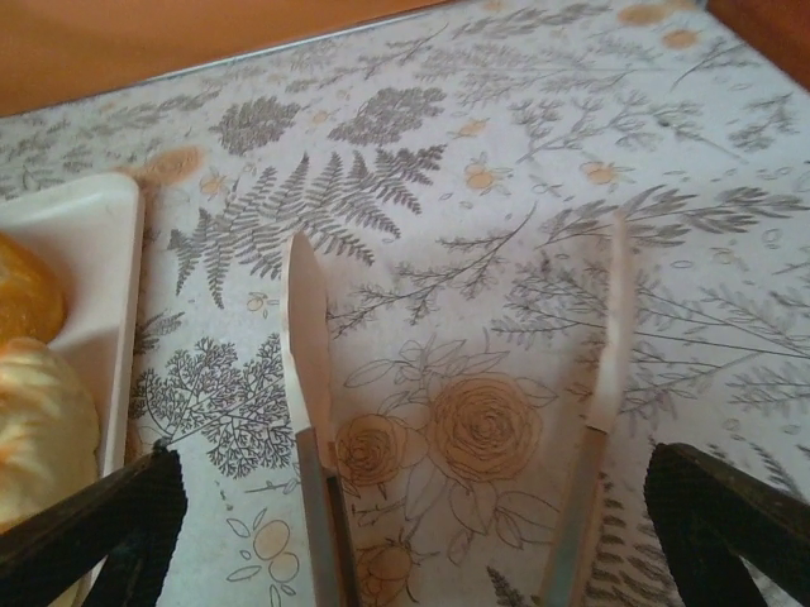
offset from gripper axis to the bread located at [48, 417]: left 12.2 centimeters, down 3.4 centimeters
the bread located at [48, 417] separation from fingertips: 13.9 centimeters
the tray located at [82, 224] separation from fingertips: 26.4 centimeters
